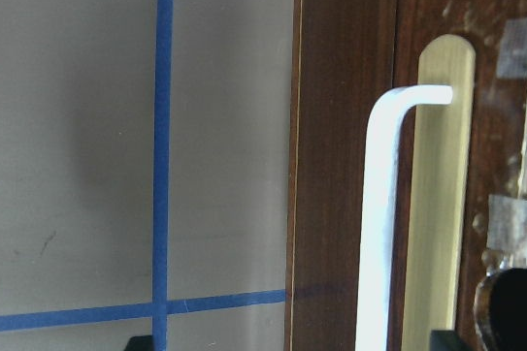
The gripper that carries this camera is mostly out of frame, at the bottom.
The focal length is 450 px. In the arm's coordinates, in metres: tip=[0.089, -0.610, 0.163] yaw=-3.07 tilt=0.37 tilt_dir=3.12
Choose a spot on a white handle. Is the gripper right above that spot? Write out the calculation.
White handle: at (388, 112)
Where the gripper would land: (186, 234)
Offset right in the image ≈ 0.046 m
Offset up in the image ≈ 0.082 m
Image right, in the arm's axes = (cos(yaw), sin(yaw)) = (cos(-3.07), sin(-3.07)) = (-0.997, -0.072)
Image up, in the arm's axes = (-sin(yaw), cos(yaw)) = (0.072, -0.997)
Move = offset right × image right + offset up × image up = 0.046 × (-0.997, -0.072) + 0.082 × (0.072, -0.997) = (-0.040, -0.085) m
Target = tip + move = (0.089, -0.610) + (-0.040, -0.085) = (0.049, -0.695) m
Distance to move = √((-0.040)² + (-0.085)²) = 0.094 m
Lined up (within 0.02 m)? 0.094 ≥ 0.02, so no
